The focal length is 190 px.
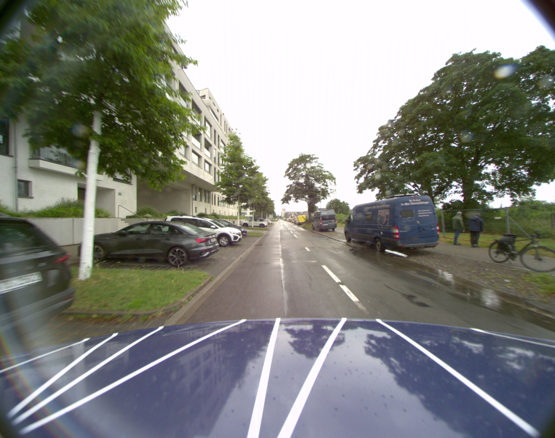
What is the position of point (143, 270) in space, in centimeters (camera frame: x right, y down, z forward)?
(-433, 158, 623)

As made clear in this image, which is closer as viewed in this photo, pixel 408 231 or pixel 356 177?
pixel 408 231

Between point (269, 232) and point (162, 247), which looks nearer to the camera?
point (162, 247)

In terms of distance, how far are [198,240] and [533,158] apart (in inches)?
997

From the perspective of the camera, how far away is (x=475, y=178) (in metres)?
15.8

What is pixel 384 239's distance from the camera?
9.10m

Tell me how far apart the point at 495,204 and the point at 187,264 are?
23.9 meters

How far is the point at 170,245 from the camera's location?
6.08 meters

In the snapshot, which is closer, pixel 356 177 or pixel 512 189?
pixel 512 189

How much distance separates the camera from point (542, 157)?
1476cm

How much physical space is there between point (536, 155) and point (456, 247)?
426 inches

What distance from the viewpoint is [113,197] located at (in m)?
14.7

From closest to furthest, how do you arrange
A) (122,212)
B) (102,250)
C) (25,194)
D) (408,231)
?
(102,250)
(408,231)
(25,194)
(122,212)

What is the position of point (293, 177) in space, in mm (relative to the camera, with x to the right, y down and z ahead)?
(2490, -7209, 32431)

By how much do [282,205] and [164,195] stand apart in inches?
732

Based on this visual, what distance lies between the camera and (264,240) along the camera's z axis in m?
16.0

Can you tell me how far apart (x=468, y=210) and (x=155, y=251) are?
80.7 ft

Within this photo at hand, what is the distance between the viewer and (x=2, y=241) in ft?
6.95

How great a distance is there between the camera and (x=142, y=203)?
28.6 meters

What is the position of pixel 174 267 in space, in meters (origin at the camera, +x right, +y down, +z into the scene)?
(-3.33, 1.50, 6.24)

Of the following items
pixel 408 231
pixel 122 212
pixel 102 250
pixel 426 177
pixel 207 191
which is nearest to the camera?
pixel 102 250

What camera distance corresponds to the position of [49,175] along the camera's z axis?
10575mm

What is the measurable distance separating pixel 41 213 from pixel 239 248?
9.19m
